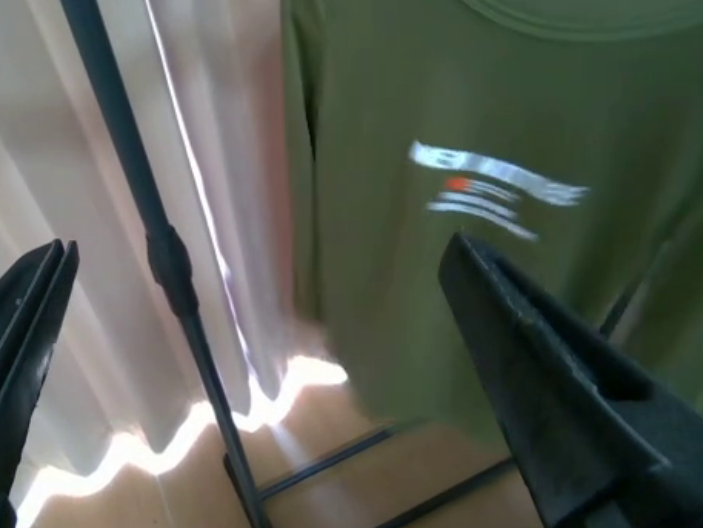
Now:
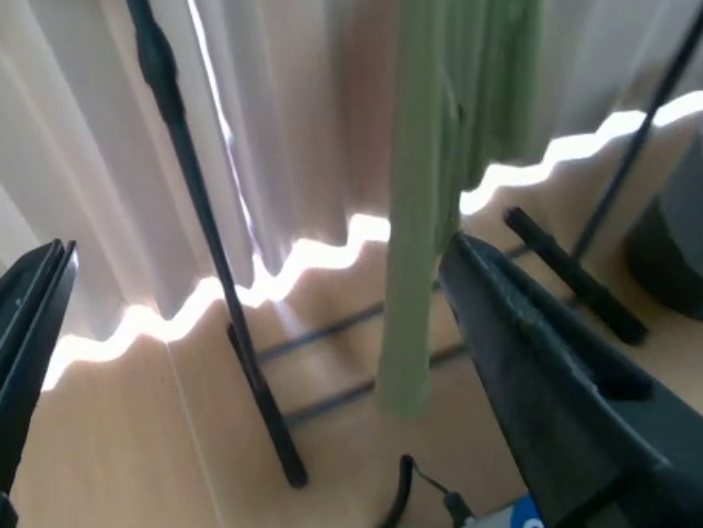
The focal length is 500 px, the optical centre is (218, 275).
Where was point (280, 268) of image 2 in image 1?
[278, 391]
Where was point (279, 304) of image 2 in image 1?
[277, 428]
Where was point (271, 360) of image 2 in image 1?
[273, 495]
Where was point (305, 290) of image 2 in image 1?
[304, 412]
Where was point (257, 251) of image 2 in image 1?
[253, 375]
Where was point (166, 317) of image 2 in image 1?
[156, 450]
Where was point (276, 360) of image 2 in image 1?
[278, 495]
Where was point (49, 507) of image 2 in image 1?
out of view
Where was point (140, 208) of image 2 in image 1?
[131, 344]
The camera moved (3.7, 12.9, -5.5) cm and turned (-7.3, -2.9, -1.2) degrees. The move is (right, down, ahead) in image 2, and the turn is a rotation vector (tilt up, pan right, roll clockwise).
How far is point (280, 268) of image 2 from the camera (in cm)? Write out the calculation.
Match in image 1: (278, 391)
Lens distortion: small
With the camera's turn undone = (278, 391) rotated by (7.3, 2.9, 1.2) degrees = (301, 327)
Disparity in y = 327 - 268 = 59 px
Pixels from centre = 327 - 275 = 52 px
Depth = (focal length * move down - pixels from centre * move ahead) / disparity = (500 * 12.9 - 52 * (-5.5)) / 59 = (6450 - (-286)) / 59 = 6736 / 59 = 114.2 cm
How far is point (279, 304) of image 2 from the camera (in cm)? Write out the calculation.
Match in image 1: (277, 428)
Lens distortion: small
With the camera's turn undone = (277, 428) rotated by (7.3, 2.9, 1.2) degrees = (298, 363)
Disparity in y = 363 - 304 = 59 px
Pixels from centre = 363 - 275 = 88 px
Depth = (focal length * move down - pixels from centre * move ahead) / disparity = (500 * 12.9 - 88 * (-5.5)) / 59 = (6450 - (-484)) / 59 = 6934 / 59 = 117.5 cm
